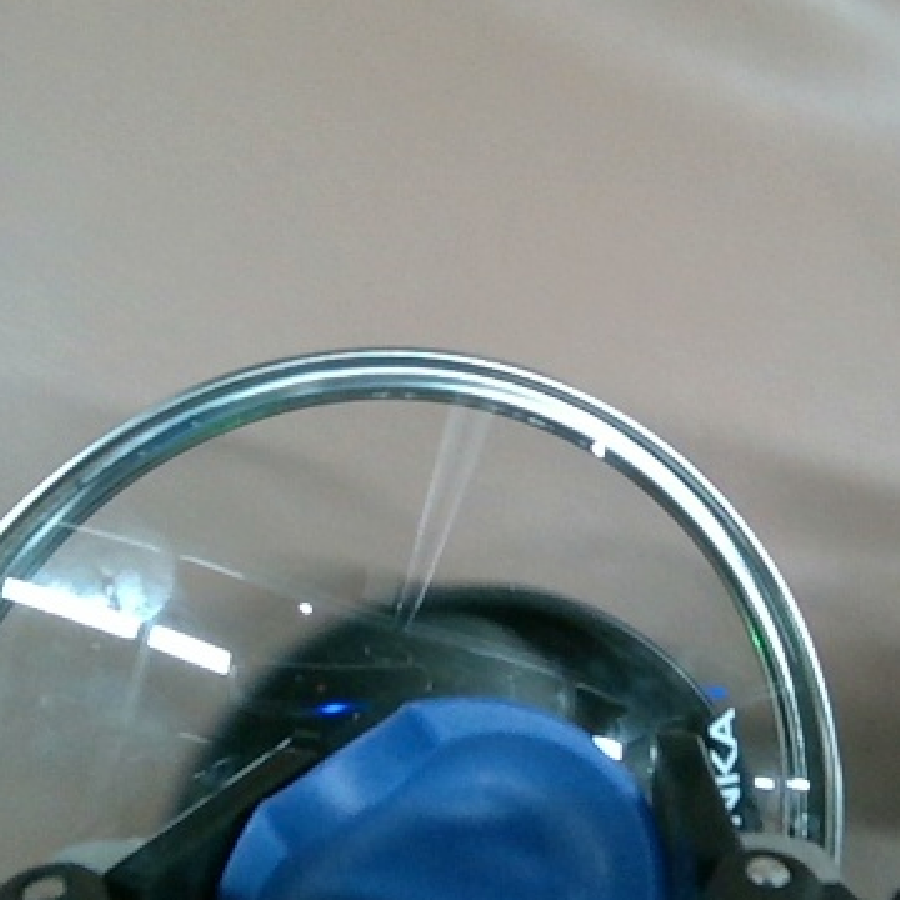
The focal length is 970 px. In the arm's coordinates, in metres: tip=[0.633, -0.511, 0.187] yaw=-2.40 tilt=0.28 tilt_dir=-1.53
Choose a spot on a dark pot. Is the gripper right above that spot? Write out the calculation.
Dark pot: pixel (498, 643)
Spot straight below the gripper: (481, 814)
Gap right in the image ≈ 0.010 m
Gap up in the image ≈ 0.025 m
Image right, in the arm's axes = (cos(yaw), sin(yaw)) = (cos(-2.40), sin(-2.40)) = (-0.737, -0.675)
Image up, in the arm's axes = (-sin(yaw), cos(yaw)) = (0.675, -0.737)
Move = gap right × image right + gap up × image up = 0.010 × (-0.737, -0.675) + 0.025 × (0.675, -0.737) = (0.010, -0.025) m
Goal = tip + move = (0.633, -0.511) + (0.010, -0.025) = (0.643, -0.536) m
Distance to move = √(0.010² + (-0.025)²) = 0.027 m
Lined up (within 0.02 m)? 0.027 ≥ 0.02, so no
